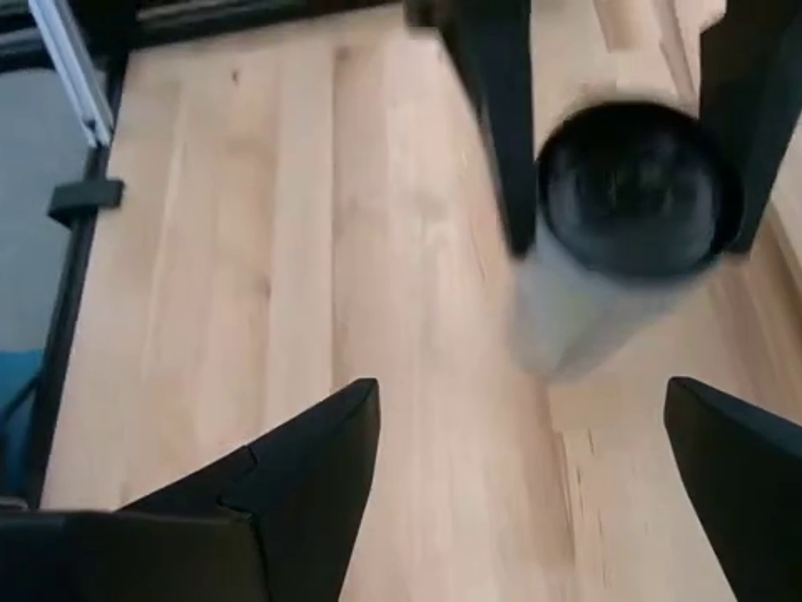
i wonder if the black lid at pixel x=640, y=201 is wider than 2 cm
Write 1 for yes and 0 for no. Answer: 1
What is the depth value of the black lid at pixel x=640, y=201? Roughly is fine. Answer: Around 14 cm
